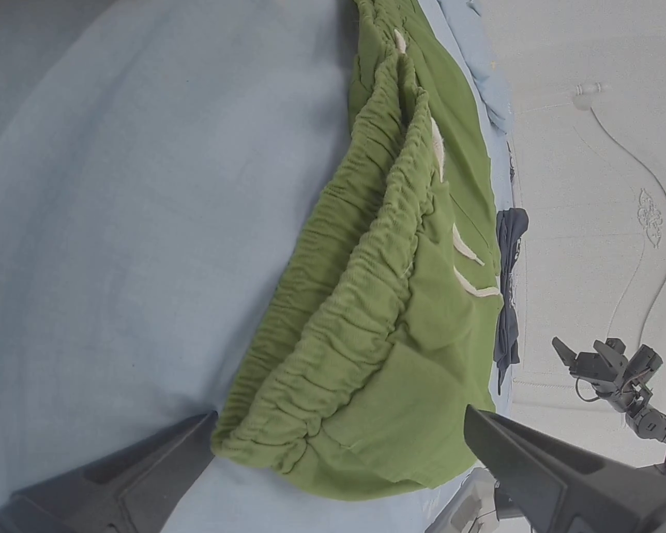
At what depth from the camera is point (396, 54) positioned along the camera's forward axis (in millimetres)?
109

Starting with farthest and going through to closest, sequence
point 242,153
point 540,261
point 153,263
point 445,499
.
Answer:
point 540,261 → point 445,499 → point 242,153 → point 153,263

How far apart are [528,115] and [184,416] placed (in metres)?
1.549

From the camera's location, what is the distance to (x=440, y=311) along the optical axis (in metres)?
0.101

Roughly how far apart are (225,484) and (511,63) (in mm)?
2066

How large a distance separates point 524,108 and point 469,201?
1344 millimetres

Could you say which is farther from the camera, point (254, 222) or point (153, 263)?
point (254, 222)

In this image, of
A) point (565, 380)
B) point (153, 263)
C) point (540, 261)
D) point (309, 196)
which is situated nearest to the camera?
point (153, 263)

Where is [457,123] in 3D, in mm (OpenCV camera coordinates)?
(95, -112, 182)

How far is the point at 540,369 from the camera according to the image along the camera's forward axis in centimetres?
73.7

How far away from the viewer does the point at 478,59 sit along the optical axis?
533 millimetres

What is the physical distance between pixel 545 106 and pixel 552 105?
34mm

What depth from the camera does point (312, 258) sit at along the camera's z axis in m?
0.100

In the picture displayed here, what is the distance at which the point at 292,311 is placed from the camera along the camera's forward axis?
0.307ft

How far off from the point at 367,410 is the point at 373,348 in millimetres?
24

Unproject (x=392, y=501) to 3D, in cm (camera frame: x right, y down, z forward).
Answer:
(4.4, 17.5, 15.4)

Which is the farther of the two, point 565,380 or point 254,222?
point 565,380

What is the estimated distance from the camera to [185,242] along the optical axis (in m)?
0.074

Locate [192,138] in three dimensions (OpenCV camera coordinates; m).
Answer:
(-0.044, -0.041, 0.075)

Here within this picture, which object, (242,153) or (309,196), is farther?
(309,196)

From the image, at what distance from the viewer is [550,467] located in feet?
0.142

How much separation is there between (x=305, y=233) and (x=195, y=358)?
59 millimetres

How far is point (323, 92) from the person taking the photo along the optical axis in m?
0.124
